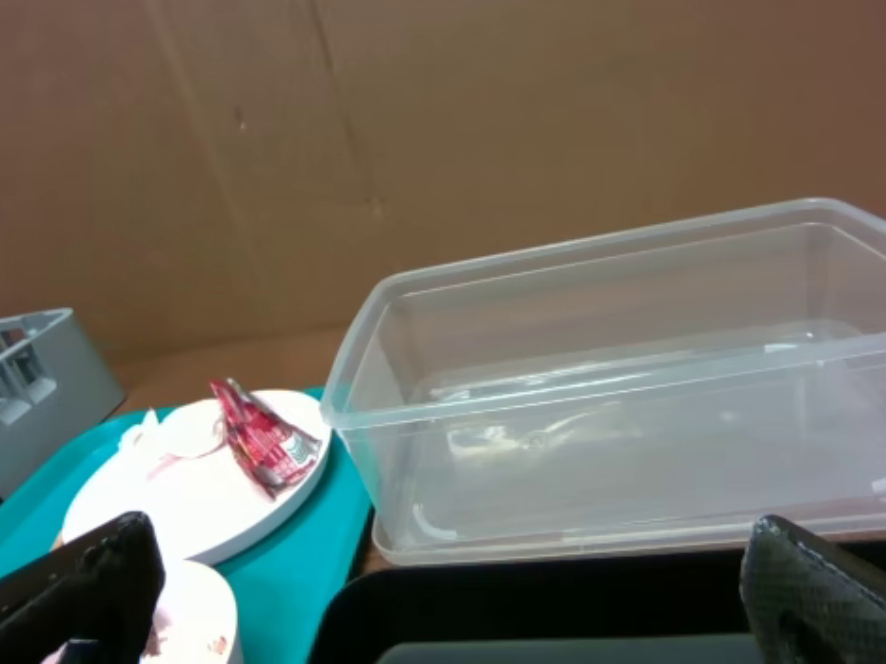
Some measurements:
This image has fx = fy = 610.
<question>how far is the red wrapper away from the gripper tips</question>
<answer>My estimate: 36.9 centimetres.</answer>
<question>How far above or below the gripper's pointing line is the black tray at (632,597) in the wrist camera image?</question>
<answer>Jog 14.4 centimetres down.</answer>
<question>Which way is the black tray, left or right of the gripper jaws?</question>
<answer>Right.</answer>
